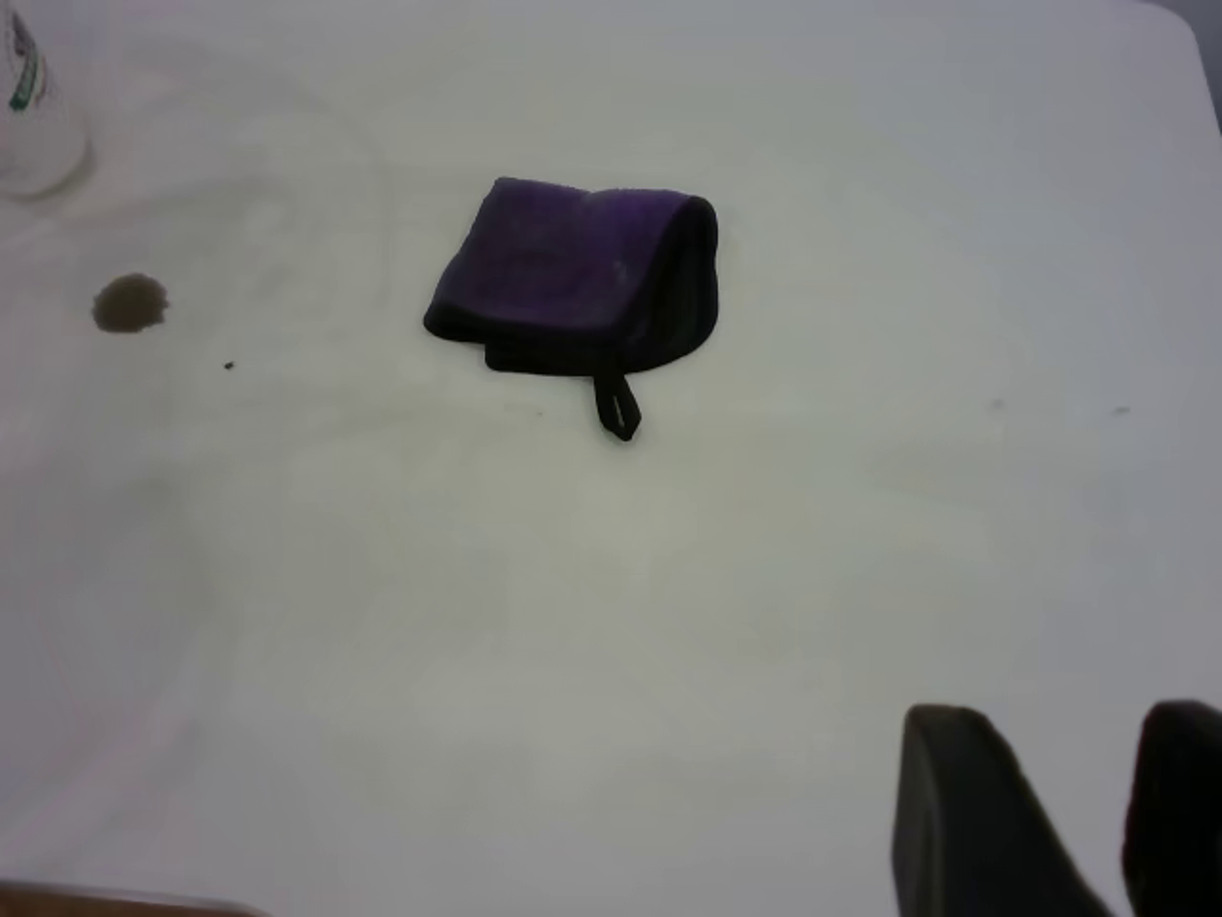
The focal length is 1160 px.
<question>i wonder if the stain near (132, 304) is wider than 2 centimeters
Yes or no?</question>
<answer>Yes.</answer>
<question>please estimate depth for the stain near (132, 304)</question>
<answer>Estimated at 58.4 centimeters.</answer>
